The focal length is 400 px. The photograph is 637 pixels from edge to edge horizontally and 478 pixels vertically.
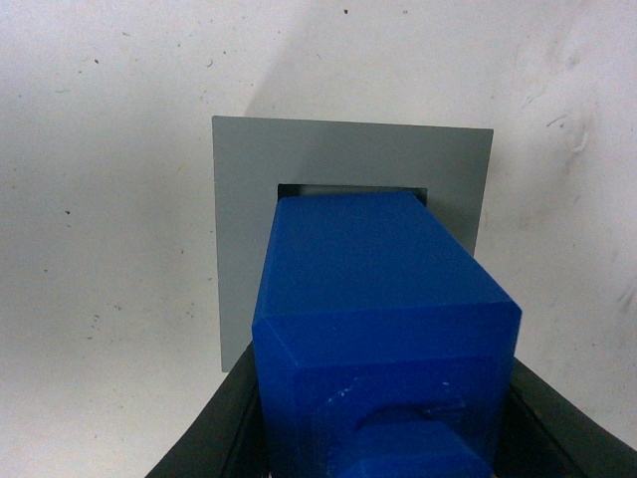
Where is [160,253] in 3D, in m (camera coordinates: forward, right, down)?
(0.208, -0.083, 0.005)

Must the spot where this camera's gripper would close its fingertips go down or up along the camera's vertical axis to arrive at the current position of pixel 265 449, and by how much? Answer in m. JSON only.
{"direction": "down", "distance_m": 0.019}

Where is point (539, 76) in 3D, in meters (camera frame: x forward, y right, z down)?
(0.202, 0.114, -0.086)

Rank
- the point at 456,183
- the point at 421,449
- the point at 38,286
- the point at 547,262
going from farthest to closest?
1. the point at 547,262
2. the point at 38,286
3. the point at 456,183
4. the point at 421,449

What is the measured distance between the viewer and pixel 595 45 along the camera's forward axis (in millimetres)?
202

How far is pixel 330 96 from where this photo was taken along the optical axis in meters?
0.194

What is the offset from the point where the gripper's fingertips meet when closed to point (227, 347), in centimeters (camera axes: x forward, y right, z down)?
(4.7, -4.2, 1.6)

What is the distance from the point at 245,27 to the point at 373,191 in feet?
0.363

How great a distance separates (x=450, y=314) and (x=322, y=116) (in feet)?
0.491

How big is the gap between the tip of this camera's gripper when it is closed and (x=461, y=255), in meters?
0.034

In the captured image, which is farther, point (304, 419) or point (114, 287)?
point (114, 287)

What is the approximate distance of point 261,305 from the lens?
7.1cm

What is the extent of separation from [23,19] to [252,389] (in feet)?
0.655

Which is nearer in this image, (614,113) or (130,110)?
(130,110)

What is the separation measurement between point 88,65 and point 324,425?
0.193 m

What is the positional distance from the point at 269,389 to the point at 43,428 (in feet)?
0.757

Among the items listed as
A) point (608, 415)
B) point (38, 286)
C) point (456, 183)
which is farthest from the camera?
point (608, 415)

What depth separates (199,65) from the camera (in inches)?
7.39

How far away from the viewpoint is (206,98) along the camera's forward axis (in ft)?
0.630

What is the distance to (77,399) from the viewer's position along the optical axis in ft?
0.731

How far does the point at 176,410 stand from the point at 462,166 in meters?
0.210

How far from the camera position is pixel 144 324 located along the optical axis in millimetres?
216

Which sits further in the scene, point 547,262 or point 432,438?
point 547,262

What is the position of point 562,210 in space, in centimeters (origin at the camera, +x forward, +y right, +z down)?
(22.7, 14.1, -1.9)

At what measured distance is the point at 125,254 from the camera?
20.6 cm

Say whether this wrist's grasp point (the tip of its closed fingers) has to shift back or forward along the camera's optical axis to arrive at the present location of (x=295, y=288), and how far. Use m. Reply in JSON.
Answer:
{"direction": "back", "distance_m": 0.026}

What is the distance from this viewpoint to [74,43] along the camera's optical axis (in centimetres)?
17.8
